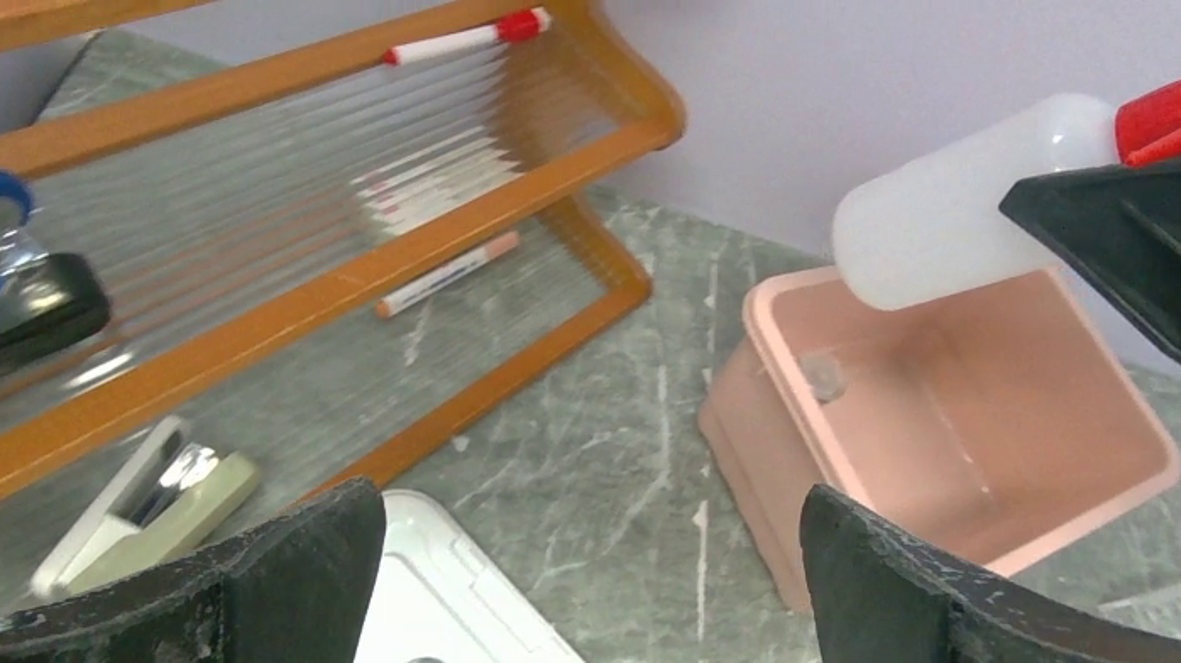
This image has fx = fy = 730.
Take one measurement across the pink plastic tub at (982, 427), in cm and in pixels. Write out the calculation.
Physical span ≈ 29.9 cm
Opposite edges: (738, 501), (1092, 327)
Span in the image = √((1092 - 738)² + (501 - 327)²) = 394 px
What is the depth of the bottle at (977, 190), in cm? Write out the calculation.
Physical span ≈ 5.6 cm
Opposite edges: (955, 143), (1016, 275)
Span in the image = √((1016 - 955)² + (275 - 143)²) = 145 px
Depth = focal length · physical span / span in the image = 730 · 5.6 / 145 = 28.2 cm
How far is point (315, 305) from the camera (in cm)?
32.6
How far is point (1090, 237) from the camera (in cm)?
23.5
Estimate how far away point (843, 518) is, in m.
0.12
